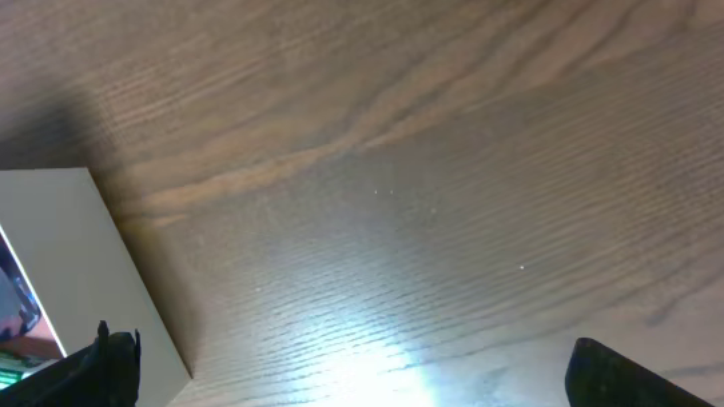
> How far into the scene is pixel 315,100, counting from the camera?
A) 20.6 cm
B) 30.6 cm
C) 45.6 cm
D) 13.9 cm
B
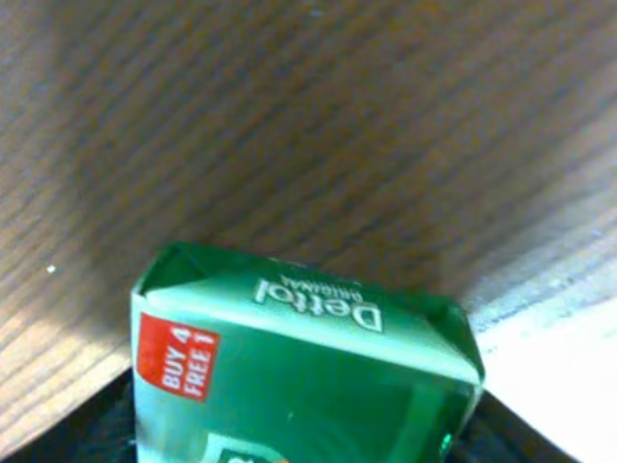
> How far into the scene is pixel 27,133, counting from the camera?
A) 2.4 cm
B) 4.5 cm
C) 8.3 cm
C
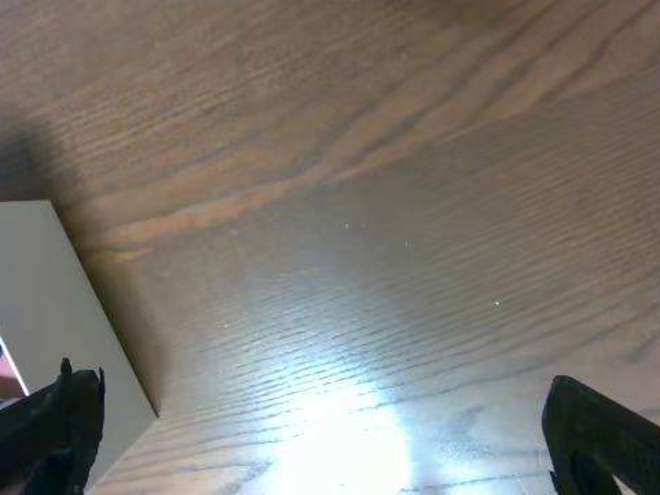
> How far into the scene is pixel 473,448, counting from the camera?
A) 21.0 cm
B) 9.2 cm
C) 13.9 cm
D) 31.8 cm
D
